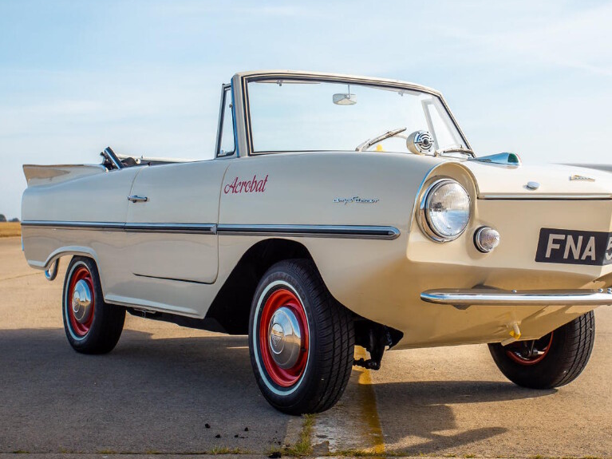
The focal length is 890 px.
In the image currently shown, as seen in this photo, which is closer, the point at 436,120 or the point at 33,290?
the point at 436,120

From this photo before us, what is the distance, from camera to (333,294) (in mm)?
3909

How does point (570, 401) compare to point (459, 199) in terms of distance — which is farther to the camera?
point (570, 401)

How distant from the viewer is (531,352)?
196 inches

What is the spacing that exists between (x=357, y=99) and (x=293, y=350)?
1915mm

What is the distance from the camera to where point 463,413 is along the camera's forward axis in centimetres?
440

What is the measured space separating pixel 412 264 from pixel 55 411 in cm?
197

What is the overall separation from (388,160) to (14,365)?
3203 mm

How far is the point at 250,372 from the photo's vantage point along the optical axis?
557 cm

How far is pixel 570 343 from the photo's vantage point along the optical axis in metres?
4.77

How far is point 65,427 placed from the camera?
4.03 meters

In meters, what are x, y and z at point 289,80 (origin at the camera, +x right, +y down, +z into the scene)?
(-0.10, -0.91, 5.39)

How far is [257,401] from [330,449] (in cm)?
104

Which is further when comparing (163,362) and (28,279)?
(28,279)

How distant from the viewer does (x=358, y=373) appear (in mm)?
5507

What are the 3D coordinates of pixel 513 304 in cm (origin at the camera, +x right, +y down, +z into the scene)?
(86, 31, 365)

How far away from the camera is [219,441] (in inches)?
149

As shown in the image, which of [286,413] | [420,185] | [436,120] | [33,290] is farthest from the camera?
[33,290]

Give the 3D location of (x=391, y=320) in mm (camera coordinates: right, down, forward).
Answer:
(377, 401, 3898)

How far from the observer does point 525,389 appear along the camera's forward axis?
16.5 ft

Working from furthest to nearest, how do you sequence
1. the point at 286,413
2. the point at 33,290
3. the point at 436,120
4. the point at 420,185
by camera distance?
the point at 33,290 → the point at 436,120 → the point at 286,413 → the point at 420,185

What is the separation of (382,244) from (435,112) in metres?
2.30

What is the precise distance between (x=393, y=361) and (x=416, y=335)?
206 cm
